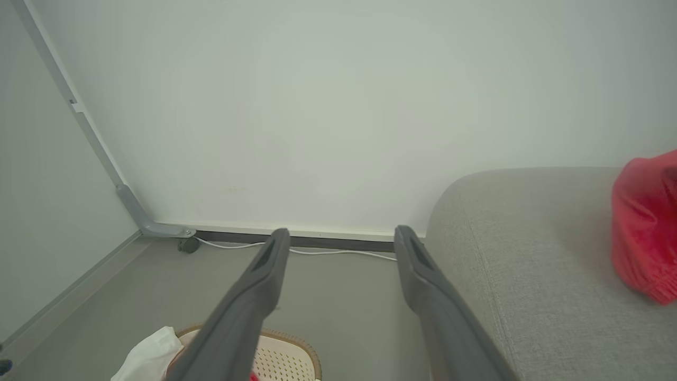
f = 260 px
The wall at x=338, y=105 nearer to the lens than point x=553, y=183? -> nope
